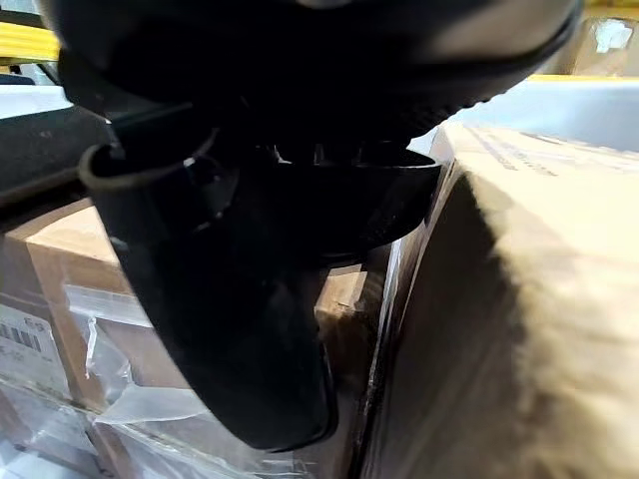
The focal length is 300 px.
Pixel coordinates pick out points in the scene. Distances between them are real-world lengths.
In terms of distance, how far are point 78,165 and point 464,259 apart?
173 millimetres

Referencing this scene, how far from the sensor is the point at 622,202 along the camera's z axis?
2.71 inches

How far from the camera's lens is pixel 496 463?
0.153 ft

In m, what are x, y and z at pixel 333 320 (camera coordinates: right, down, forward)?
(0.004, 0.020, 0.083)

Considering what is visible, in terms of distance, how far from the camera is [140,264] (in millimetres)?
56

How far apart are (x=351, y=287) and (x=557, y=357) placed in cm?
4.9

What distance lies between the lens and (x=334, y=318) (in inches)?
3.27

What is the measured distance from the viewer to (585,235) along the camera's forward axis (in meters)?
0.054

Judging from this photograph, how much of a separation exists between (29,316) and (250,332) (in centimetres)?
10.7

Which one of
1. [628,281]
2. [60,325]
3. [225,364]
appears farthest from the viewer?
[60,325]

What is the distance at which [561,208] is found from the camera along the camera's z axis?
0.061 metres

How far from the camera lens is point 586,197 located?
6.8 cm

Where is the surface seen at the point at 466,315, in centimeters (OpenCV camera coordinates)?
(3.1, 1.4, 6.3)

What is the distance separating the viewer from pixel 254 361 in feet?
0.228

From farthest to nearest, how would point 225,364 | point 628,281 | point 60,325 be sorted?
1. point 60,325
2. point 225,364
3. point 628,281

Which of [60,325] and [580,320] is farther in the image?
[60,325]

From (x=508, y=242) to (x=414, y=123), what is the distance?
0.032 meters

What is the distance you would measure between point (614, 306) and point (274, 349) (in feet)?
0.209

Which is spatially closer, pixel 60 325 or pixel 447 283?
pixel 447 283

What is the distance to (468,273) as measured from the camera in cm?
6.3

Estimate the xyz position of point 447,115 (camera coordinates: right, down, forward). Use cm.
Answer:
(2.8, -2.9, 6.5)

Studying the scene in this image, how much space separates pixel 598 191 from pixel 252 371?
9.6cm
